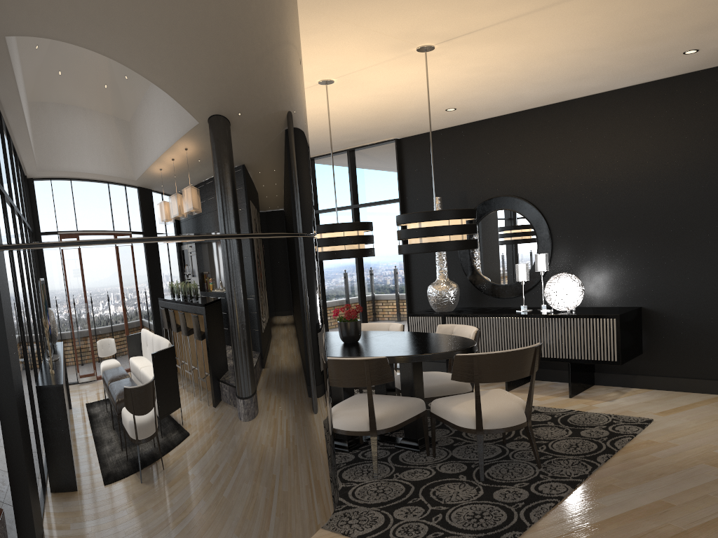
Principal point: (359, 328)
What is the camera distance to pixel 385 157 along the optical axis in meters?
7.31

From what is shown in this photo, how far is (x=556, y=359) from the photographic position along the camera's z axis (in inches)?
222

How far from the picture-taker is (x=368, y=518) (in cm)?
336

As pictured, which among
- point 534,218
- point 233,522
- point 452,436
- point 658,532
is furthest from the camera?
point 534,218

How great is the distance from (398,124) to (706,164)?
2.86 meters

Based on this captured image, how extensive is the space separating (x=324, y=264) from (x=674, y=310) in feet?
14.0

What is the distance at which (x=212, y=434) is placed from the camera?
1020 mm

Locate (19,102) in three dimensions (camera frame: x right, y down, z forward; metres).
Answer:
(-0.46, -0.31, 0.84)

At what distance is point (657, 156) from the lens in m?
5.41

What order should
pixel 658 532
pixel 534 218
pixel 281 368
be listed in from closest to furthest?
1. pixel 281 368
2. pixel 658 532
3. pixel 534 218

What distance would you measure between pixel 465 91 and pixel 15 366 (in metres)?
5.01

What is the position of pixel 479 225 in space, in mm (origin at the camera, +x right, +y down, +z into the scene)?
(1293, -1103, 6617)

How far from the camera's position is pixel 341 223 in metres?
4.47

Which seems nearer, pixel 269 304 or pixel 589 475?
pixel 269 304

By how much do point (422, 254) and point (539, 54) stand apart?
3.07 meters

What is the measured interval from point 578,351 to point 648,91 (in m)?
2.34

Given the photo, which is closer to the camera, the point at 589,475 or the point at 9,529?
the point at 9,529

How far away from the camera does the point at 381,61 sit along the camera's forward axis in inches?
167

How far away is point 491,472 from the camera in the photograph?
390 cm

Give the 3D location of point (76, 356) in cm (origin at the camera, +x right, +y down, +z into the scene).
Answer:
(-41, 4, 89)

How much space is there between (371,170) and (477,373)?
4.40m

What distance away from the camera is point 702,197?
5.23 meters

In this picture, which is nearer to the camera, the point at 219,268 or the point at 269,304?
the point at 219,268
